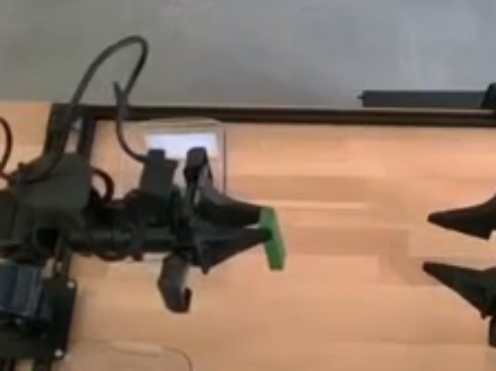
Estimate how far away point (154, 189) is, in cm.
64.4
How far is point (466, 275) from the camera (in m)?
0.68
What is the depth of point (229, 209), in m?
0.71
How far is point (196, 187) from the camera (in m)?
0.74
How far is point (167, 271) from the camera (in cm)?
64.0
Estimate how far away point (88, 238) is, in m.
0.70
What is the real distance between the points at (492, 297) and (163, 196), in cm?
32.1
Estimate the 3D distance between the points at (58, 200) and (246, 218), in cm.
18.4
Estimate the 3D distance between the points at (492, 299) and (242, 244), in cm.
25.0
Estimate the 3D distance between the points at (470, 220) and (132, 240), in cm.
34.5
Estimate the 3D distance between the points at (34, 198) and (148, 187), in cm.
10.0
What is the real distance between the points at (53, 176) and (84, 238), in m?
0.09
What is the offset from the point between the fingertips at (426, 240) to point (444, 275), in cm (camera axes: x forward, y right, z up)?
-2.6, 1.4, -3.4
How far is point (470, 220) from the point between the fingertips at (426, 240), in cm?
5.5
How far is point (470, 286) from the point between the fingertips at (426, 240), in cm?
6.5
